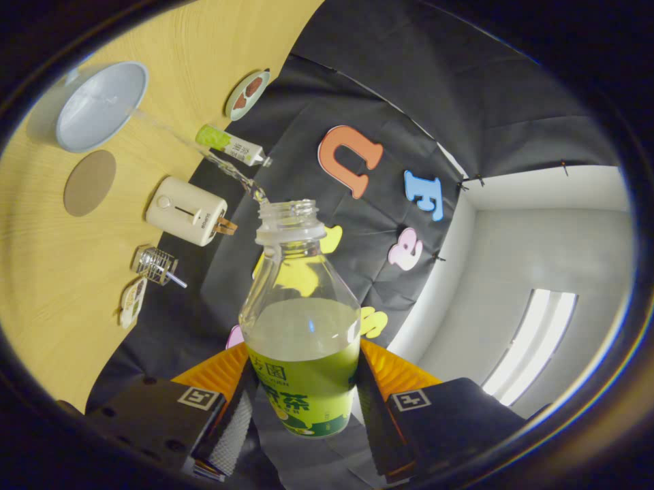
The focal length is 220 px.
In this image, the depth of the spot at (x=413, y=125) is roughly 948 mm.
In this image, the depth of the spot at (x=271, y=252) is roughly 101 mm.
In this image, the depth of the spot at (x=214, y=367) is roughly 90 mm.
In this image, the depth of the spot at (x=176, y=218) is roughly 382 mm.
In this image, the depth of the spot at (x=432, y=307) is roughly 1663 mm.
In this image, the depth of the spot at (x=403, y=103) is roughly 811 mm.
